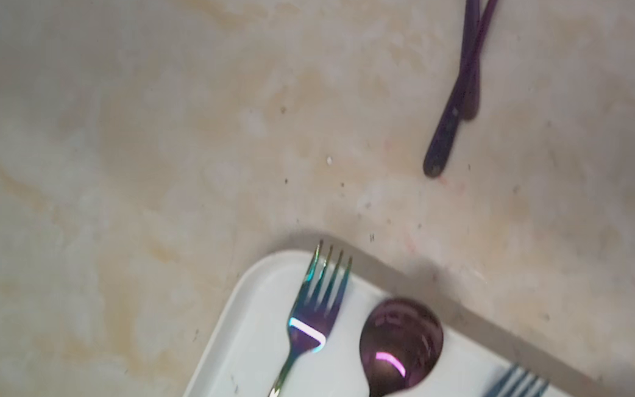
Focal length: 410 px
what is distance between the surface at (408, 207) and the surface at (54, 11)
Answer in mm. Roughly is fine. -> 221
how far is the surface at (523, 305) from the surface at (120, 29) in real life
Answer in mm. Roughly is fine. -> 253
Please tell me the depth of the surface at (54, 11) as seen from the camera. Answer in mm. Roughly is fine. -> 260
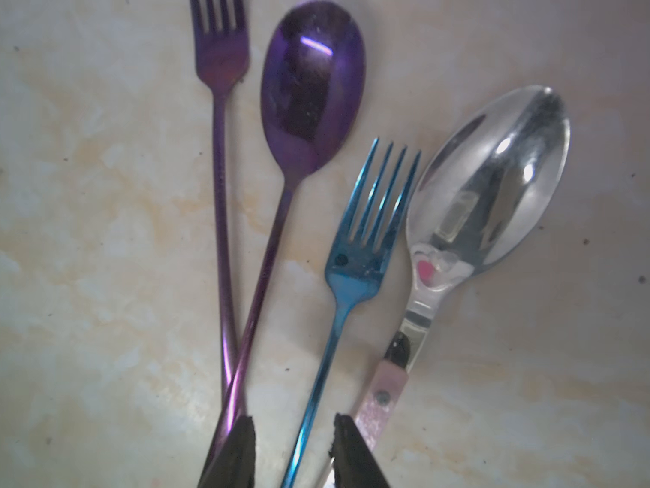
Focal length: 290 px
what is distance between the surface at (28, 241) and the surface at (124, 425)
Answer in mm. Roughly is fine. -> 93
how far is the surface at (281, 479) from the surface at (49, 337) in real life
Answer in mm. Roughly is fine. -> 125
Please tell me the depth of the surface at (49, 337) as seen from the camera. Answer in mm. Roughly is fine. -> 125
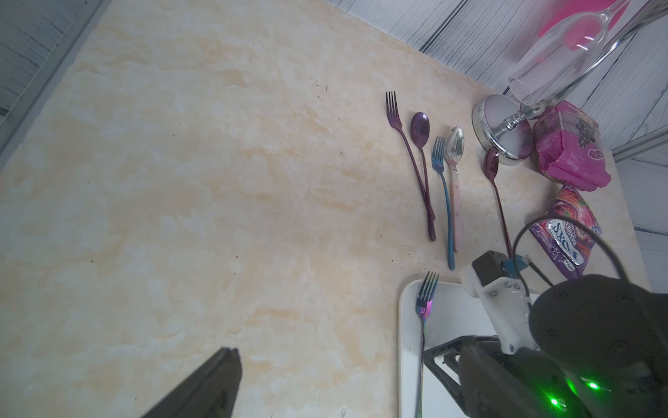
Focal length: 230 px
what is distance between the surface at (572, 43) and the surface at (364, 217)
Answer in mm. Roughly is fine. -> 368
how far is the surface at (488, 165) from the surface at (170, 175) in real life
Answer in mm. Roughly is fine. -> 489
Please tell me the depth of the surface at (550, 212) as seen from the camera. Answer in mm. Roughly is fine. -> 441
